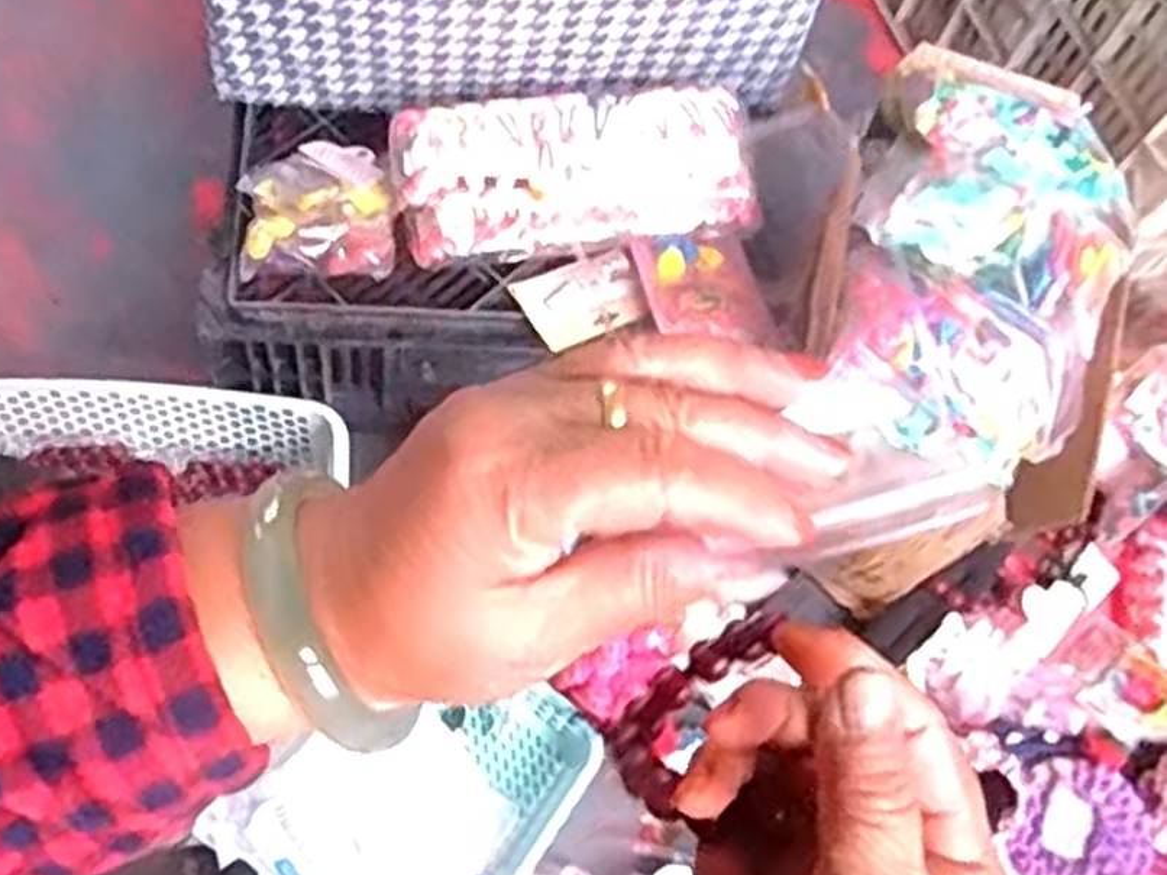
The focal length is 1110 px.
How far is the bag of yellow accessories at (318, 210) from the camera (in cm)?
71.4
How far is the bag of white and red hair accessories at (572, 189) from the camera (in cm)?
72.0
